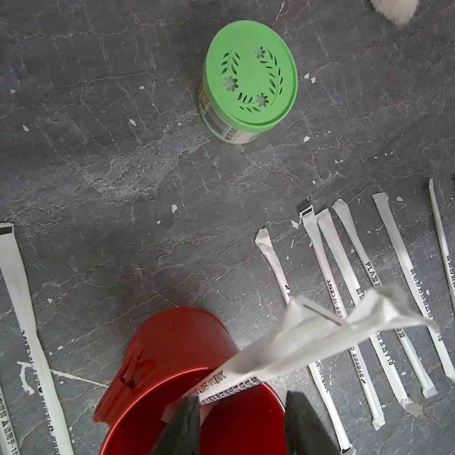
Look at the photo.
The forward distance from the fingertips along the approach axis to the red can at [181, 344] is 0.07 m.
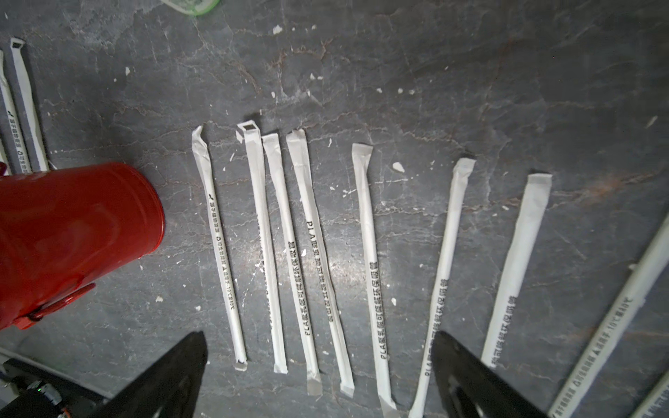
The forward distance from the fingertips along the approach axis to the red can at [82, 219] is 0.09 m.
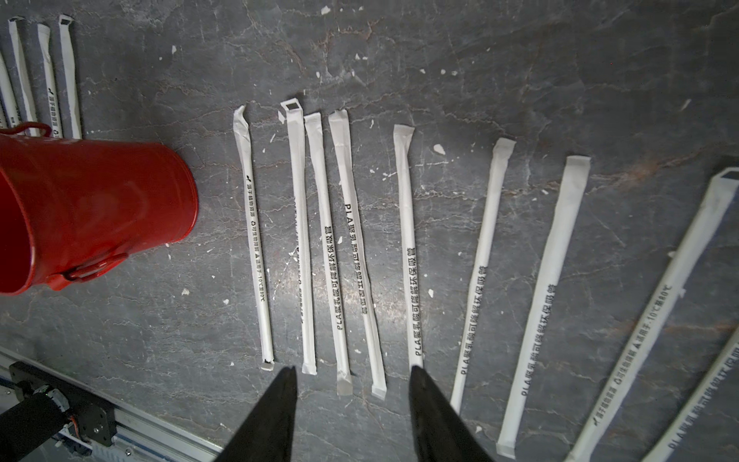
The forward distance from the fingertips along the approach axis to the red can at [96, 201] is 0.10 m.
